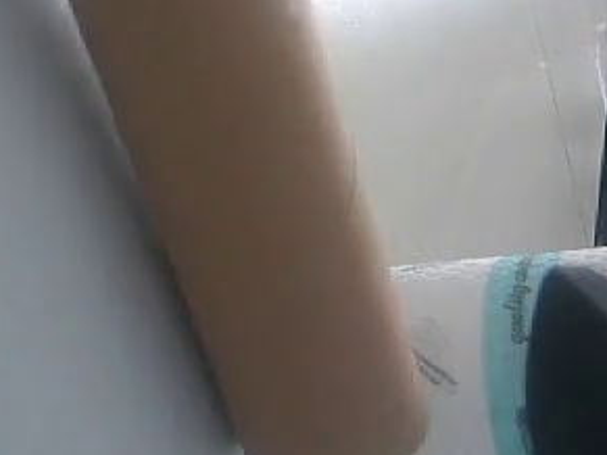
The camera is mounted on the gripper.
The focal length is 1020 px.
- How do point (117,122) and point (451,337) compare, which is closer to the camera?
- point (117,122)
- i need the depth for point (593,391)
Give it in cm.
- about 10.3 centimetres
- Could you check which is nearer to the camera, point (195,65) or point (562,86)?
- point (195,65)
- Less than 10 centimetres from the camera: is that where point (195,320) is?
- no
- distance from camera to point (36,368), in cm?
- about 20.9 centimetres
